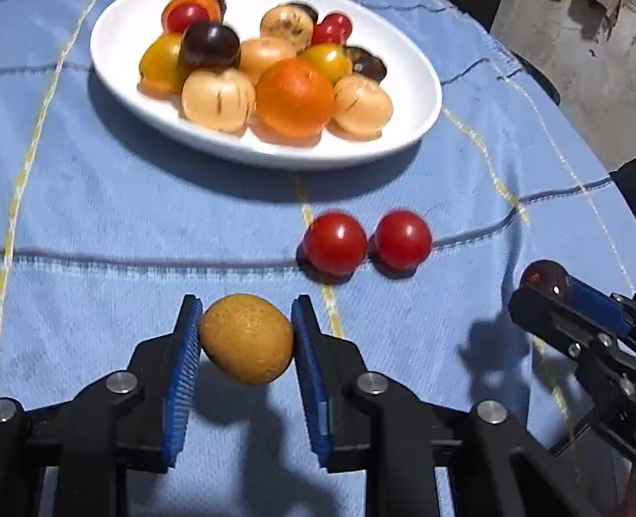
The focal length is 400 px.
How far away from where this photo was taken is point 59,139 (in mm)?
192

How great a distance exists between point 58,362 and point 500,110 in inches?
14.05

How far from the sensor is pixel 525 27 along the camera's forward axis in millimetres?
1304

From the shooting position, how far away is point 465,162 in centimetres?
27.8

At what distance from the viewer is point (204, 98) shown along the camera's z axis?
0.19 metres

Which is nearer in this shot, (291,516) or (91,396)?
(91,396)

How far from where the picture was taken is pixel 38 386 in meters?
0.13

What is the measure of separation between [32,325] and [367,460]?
15.0 centimetres

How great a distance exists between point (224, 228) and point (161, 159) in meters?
0.06

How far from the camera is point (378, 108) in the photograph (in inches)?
9.12

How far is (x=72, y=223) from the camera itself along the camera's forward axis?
0.17 meters

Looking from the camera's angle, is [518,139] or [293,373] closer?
[293,373]

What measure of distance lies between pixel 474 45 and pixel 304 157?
13.00 inches

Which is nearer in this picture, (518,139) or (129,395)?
(129,395)

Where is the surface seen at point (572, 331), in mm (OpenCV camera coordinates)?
(106, 32, 139)

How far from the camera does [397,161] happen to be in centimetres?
26.3

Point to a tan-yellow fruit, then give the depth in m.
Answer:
(247, 339), 0.103 m

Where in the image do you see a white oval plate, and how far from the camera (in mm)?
(120, 42), 224 mm

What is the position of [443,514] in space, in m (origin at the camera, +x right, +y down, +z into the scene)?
(0.061, 0.114, 0.145)
